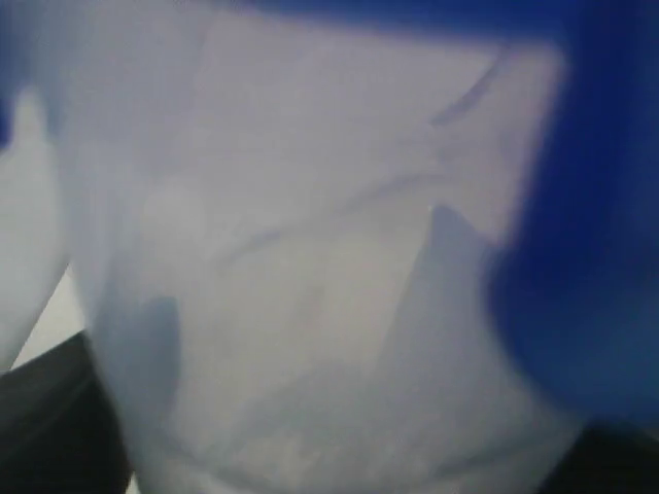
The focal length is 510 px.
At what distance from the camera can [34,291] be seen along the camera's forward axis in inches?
19.75

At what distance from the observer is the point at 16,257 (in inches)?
19.61
